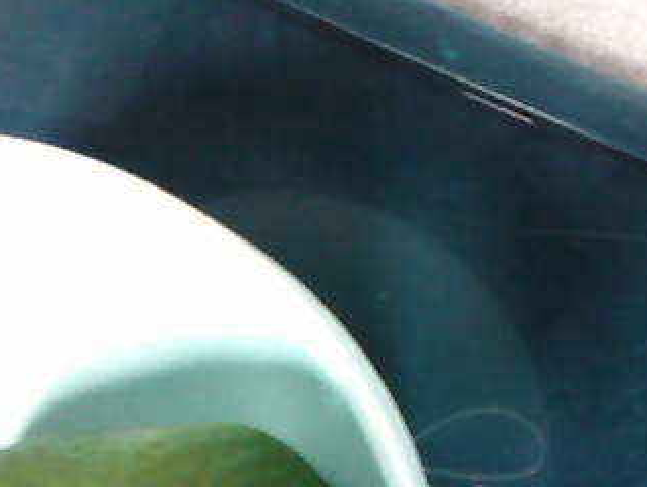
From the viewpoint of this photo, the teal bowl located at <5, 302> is 6.3 inches away.
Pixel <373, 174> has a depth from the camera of 6.2 inches.
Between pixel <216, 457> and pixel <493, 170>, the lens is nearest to pixel <216, 457>.
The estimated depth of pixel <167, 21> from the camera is 6.7 inches.
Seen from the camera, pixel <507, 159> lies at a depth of 5.9 inches.
